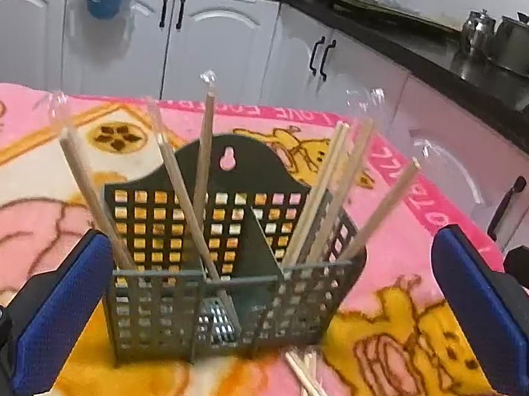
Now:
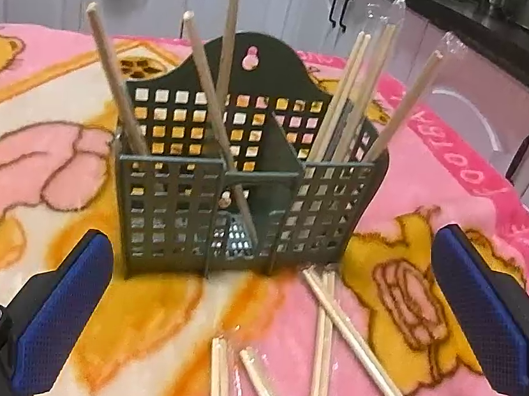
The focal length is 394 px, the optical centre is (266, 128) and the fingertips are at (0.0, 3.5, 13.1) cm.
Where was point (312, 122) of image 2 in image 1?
[291, 213]
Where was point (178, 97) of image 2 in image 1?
[157, 197]
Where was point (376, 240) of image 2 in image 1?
[357, 317]
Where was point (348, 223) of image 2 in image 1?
[328, 310]
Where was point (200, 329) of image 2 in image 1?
out of view
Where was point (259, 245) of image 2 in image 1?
[242, 332]
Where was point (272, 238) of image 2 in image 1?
[254, 328]
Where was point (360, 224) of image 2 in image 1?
[340, 307]
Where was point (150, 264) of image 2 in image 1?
[138, 355]
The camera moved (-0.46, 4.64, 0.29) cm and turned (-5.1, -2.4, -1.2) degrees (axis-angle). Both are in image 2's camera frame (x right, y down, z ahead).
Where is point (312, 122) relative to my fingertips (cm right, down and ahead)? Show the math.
Same point in image 1: (291, 213)
Lens distortion: small
Without the rotation = (291, 213) rotated by (5.1, 2.4, 1.2) degrees = (306, 178)
Shift in y = 178 - 122 = 56 px
Pixels from centre = 178 - 128 = 50 px
Depth = (focal length * move down - pixels from centre * move ahead) / shift = (394 * 4.64 - 50 * 0.29) / 56 = (1828.16 - 14.5) / 56 = 1813.66 / 56 = 32.4 cm
Right of the camera = (x - centre x) * depth / focal length = (312 - 266) * 32.4 / 394 = 3.8 cm
Down from the camera = (y - centre y) * depth / focal length = (122 - 128) * 32.4 / 394 = -0.5 cm
Offset = (right, down, depth) - fingertips = (3.8, -0.5, 32.4) - (0.0, 3.5, 13.1) = (3.8, -4.0, 19.3) cm
Would closing now pinch that exact spot? no
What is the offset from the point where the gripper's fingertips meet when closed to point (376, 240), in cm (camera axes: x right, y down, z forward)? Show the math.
Same point in image 1: (357, 317)
Lens distortion: too large to triangulate
Depth by eye ~ 33.3 cm
Right of the camera ~ 9.9 cm
Down from the camera ~ 10.0 cm
Offset = (right, down, depth) - fingertips = (9.9, 10.0, 33.3) - (0.0, 3.5, 13.1) = (9.9, 6.5, 20.2) cm
Would closing now pinch that exact spot? no
